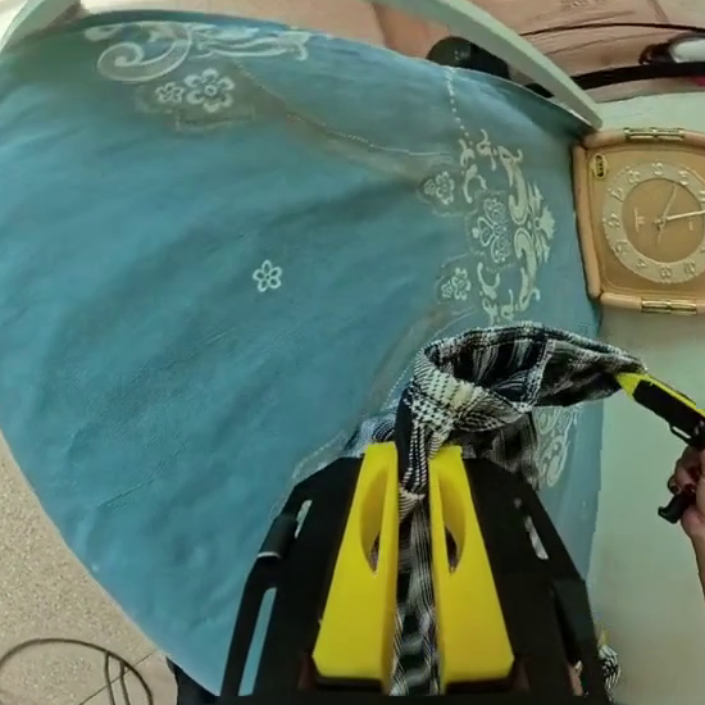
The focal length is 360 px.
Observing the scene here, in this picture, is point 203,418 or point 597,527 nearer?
point 203,418

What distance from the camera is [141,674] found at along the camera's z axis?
65.0 cm

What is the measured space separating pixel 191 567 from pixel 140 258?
0.806ft

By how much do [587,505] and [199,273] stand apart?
3.943 feet

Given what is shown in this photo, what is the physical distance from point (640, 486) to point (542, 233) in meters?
0.900

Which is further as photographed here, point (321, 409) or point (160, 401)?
point (321, 409)

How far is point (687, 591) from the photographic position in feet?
2.379

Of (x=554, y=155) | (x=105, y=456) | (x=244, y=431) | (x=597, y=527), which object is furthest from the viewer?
(x=597, y=527)

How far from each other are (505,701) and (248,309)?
30.3 centimetres

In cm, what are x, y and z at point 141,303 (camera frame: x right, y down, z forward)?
(-15.2, -4.3, 24.5)

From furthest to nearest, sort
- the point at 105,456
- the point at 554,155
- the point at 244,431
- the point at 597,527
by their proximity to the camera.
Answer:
1. the point at 597,527
2. the point at 554,155
3. the point at 244,431
4. the point at 105,456

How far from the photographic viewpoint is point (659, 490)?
81.8cm

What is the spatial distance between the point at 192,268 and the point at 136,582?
0.251 metres

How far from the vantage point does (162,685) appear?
0.668 meters

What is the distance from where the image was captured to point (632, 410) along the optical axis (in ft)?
2.840

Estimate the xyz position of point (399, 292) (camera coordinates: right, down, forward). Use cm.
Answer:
(5.1, -6.8, 41.2)

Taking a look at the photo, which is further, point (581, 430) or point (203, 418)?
point (581, 430)

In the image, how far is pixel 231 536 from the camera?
278 millimetres

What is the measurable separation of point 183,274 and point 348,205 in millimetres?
177

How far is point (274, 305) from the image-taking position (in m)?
0.318

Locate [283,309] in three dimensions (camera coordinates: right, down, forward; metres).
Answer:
(-0.060, -0.039, 0.323)

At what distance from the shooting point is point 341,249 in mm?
361

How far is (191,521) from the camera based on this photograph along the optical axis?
10.21 inches
